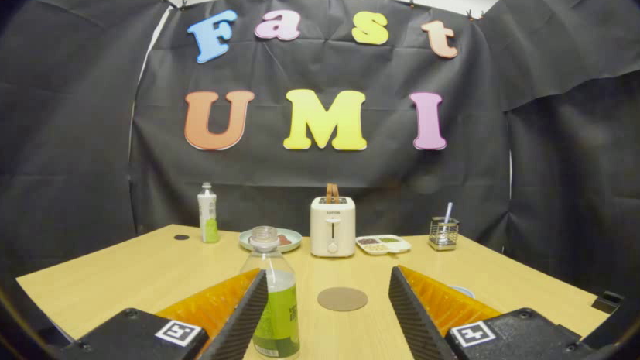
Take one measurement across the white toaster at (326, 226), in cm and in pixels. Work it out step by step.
Physical span ≈ 11.6 cm
Edges: (310, 226), (354, 226)
Span in pixels = 354 - 310 = 44 px
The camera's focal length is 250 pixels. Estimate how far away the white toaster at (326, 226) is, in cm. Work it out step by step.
Distance = focal length × physical span / span in pixels = 250 × 11.6 / 44 = 65.9 cm
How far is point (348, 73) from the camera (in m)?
0.97
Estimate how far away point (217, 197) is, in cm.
90.1
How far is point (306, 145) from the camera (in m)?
0.95
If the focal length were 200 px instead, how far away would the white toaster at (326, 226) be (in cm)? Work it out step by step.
Distance = focal length × physical span / span in pixels = 200 × 11.6 / 44 = 52.7 cm
